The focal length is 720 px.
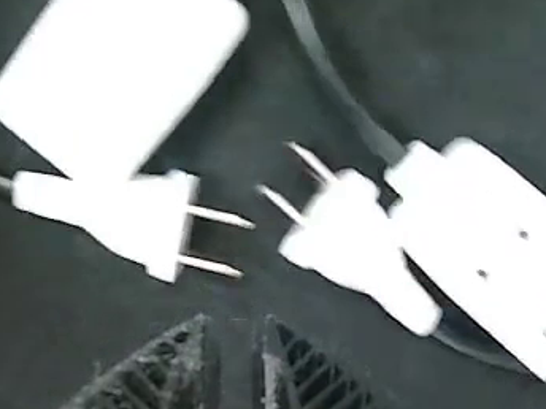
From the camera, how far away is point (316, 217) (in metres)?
0.16

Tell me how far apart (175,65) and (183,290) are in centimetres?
5.7

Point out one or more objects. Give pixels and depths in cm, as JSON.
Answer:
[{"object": "socket", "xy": [515, 256], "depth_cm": 15.6}]

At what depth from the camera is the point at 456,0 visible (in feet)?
0.53

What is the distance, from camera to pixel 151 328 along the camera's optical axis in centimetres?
17.7

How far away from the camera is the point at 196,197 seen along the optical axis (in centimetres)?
17.1

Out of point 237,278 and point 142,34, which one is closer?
point 142,34

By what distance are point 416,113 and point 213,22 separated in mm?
51

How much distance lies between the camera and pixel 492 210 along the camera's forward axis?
0.15 meters

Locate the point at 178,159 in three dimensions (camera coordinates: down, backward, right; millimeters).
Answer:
(-11, -168, -22)

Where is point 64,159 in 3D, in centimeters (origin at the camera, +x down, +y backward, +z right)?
(-0.9, -15.2, -4.4)

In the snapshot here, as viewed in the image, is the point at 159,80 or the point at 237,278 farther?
the point at 237,278

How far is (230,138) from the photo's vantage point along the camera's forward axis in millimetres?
167

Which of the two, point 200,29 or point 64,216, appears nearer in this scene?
point 200,29

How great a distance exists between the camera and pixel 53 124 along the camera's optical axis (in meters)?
0.15

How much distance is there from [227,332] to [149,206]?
0.127 ft

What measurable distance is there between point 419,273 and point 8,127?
0.10 metres

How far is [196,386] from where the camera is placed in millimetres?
117
